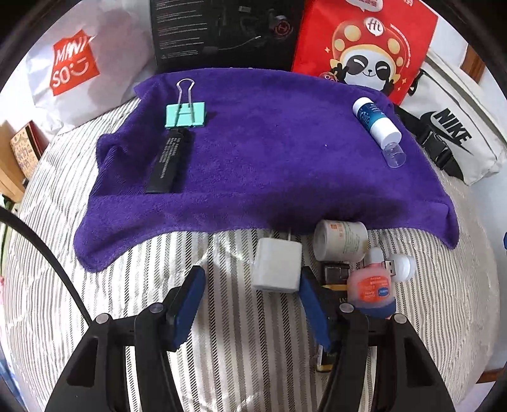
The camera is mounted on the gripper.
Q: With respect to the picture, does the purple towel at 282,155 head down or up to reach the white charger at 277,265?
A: down
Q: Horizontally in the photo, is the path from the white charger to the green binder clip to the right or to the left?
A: left
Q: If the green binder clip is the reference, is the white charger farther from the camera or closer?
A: closer
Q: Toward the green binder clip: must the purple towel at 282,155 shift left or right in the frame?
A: left
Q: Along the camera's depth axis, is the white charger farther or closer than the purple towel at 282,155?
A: closer
